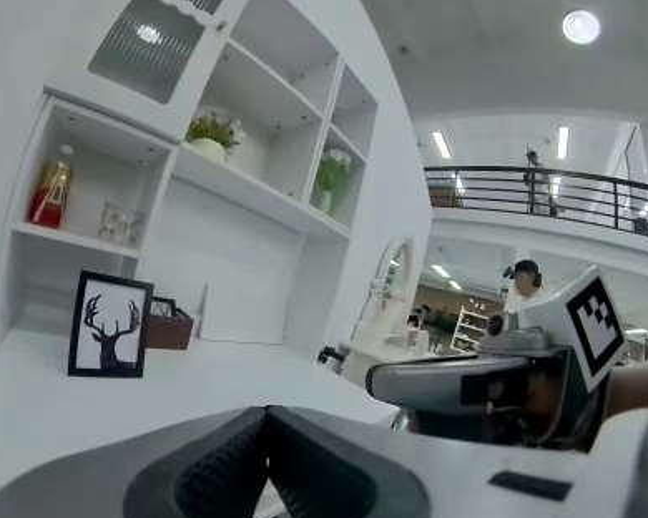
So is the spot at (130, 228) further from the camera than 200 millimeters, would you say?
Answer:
yes
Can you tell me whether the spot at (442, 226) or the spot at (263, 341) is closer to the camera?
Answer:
the spot at (263, 341)
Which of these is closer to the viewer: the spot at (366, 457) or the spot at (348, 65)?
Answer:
the spot at (366, 457)
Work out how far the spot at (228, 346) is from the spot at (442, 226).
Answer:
4159 millimeters
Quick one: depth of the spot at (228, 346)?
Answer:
797 millimeters
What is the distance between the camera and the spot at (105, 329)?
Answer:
347 millimeters
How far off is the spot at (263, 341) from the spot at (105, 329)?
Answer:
682 millimeters
